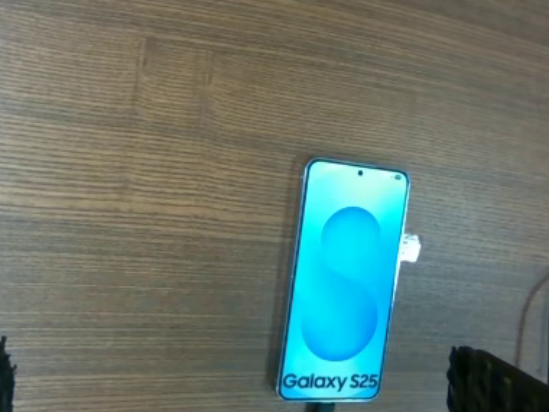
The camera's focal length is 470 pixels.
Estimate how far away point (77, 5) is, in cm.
23.9
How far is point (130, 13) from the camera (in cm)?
24.7
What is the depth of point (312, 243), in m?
0.277
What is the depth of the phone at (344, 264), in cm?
28.6
